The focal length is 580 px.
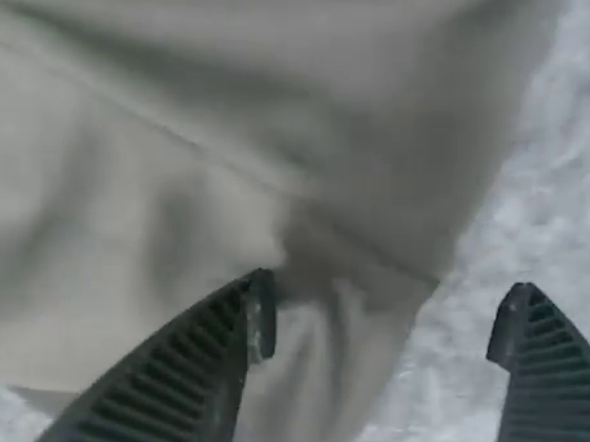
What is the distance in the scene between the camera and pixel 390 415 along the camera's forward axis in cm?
19.1

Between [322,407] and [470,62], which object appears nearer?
[470,62]

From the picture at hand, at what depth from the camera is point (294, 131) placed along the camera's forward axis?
0.441 feet

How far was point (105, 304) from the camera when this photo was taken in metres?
0.16

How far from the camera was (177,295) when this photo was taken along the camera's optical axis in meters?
0.16

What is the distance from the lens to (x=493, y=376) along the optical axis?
0.18 meters

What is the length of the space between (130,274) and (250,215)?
3.6 cm

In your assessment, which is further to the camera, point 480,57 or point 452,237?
point 452,237

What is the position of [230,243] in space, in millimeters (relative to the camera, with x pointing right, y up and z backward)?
(-16, -6, -150)

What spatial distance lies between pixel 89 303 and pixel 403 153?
91mm

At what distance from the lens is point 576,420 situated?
85 mm

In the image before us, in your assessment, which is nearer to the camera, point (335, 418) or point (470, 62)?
point (470, 62)

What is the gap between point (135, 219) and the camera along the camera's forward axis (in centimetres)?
14.9

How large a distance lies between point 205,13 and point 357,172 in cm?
5.1

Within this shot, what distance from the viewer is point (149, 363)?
10.0 centimetres

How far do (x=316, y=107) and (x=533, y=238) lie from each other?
6.8cm

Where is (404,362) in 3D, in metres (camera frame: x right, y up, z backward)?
(0.033, -0.043, -0.178)

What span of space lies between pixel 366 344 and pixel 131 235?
0.07 meters

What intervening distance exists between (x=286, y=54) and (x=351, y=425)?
11.5cm

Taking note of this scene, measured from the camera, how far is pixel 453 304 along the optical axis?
16.5 centimetres

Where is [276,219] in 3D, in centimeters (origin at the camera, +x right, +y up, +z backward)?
(-0.5, 0.0, -14.5)

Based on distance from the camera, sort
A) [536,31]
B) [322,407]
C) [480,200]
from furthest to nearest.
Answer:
[322,407], [480,200], [536,31]

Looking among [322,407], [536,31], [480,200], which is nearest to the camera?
[536,31]
